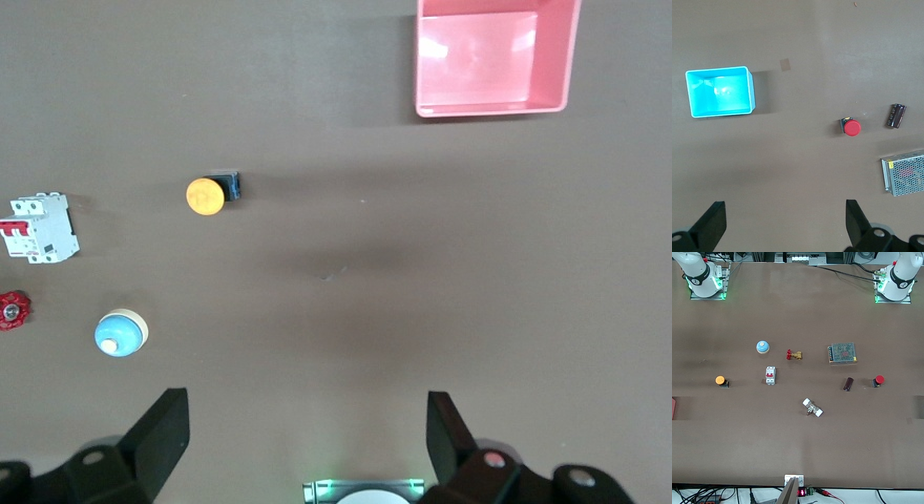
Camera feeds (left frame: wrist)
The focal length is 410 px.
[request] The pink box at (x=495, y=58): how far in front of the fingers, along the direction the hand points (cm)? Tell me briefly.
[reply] Something like 30.4 centimeters.
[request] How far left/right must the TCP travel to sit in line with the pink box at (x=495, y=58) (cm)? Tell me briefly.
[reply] Close to 18.4 centimeters right.
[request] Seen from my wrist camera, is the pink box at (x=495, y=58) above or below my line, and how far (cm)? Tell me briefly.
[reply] Roughly 23.9 centimeters up.
